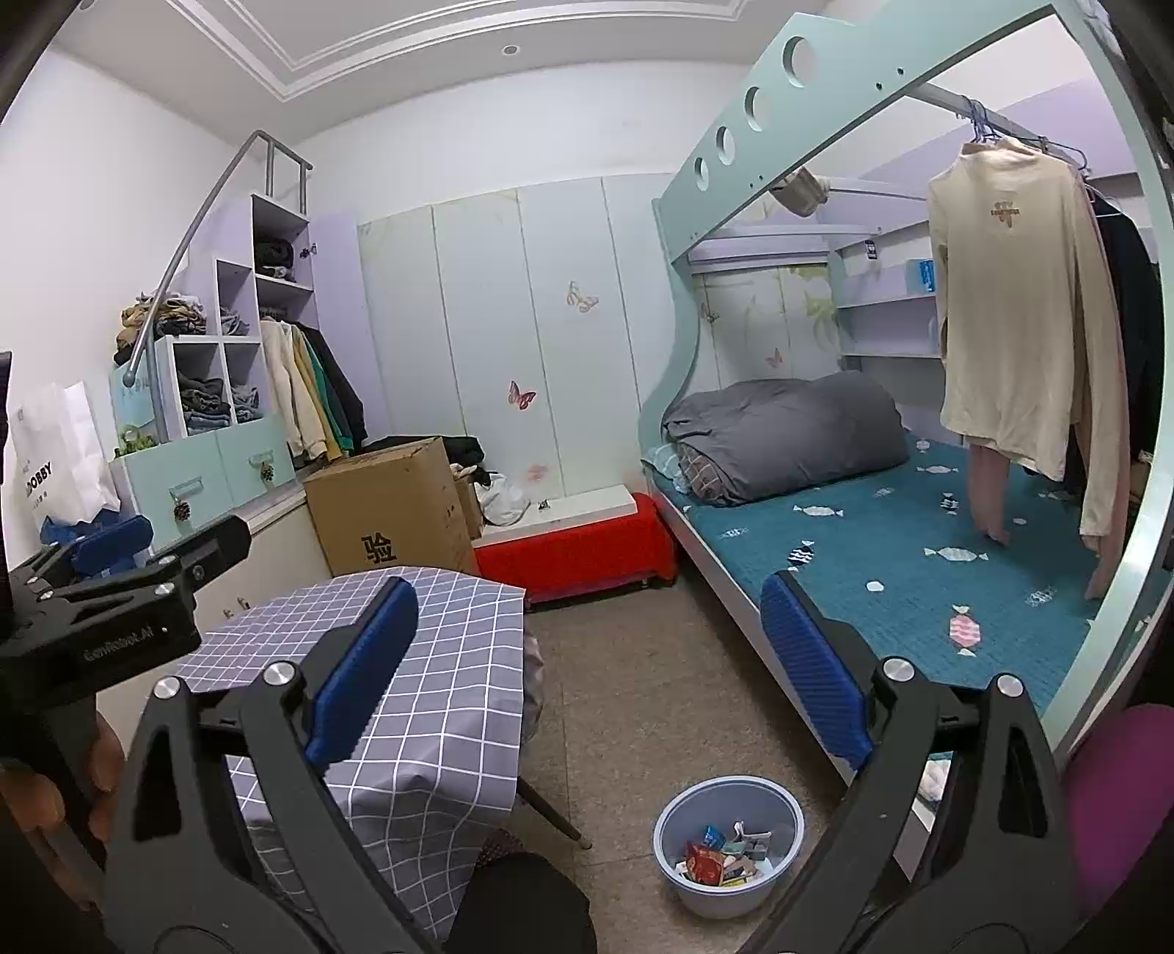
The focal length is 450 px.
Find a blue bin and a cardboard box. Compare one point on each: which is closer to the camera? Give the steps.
Blue bin: at (764, 806), depth ≈ 58.7 cm
Cardboard box: at (467, 492), depth ≈ 175.2 cm
Comparison: 58.7 < 175.2
Answer: blue bin
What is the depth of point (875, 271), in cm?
169.4
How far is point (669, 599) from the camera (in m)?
1.76
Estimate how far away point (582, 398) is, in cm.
204.3
